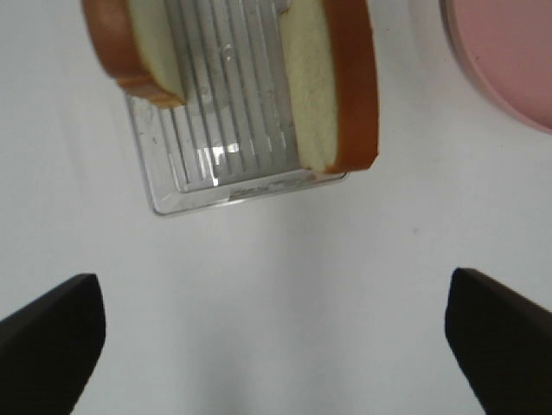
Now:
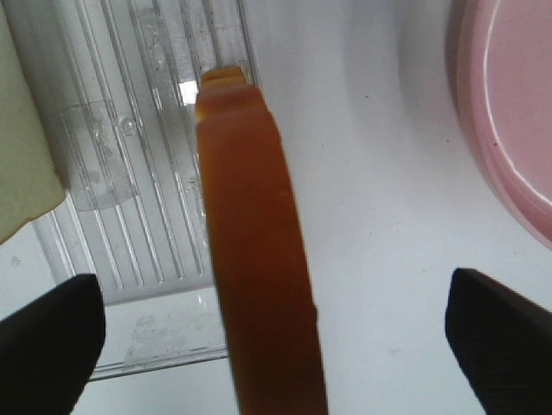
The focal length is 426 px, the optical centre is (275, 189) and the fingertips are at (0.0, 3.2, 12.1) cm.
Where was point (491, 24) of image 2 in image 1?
out of view
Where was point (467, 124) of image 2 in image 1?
[458, 47]
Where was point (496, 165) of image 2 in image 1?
[481, 72]
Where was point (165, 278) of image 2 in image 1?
[247, 167]
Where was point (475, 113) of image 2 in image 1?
[460, 32]
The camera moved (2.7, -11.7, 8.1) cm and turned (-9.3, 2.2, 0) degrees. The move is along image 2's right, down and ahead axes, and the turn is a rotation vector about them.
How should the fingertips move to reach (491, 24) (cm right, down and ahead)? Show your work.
Match in image 1: out of view, so can't triangulate
Estimated depth: about 19.3 cm
Right of the camera: about 9.7 cm
Down from the camera: about -7.3 cm
From the fingertips = (right, down, depth) - fingertips = (9.7, -7.3, 19.3) - (0.0, 3.2, 12.1) = (9.7, -10.5, 7.2) cm
Is that point where the fingertips would close? no
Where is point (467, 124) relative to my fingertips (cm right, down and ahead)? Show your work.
Match in image 1: (458, 47)
Lens distortion: small
Corrected for the turn = (458, 47) rotated by (9.3, -2.2, 0) degrees = (451, -32)
Shift in y = -32 - 124 = -156 px
Pixels from centre = -32 - 189 = -221 px
Depth = (focal length * move down - pixels from centre * move ahead) / shift = (426 * (-11.7) - (-221) * 8.1) / (-156) = (-4984.2 - (-1790.1)) / (-156) = -3194.1 / (-156) = 20.5 cm
Right of the camera = (x - centre x) * depth / focal length = (467 - 275) * 20.5 / 426 = 9.2 cm
Down from the camera = (y - centre y) * depth / focal length = (124 - 189) * 20.5 / 426 = -3.1 cm
From the fingertips = (right, down, depth) - fingertips = (9.2, -3.1, 20.5) - (0.0, 3.2, 12.1) = (9.2, -6.3, 8.4) cm
Is that point where the fingertips would close? no
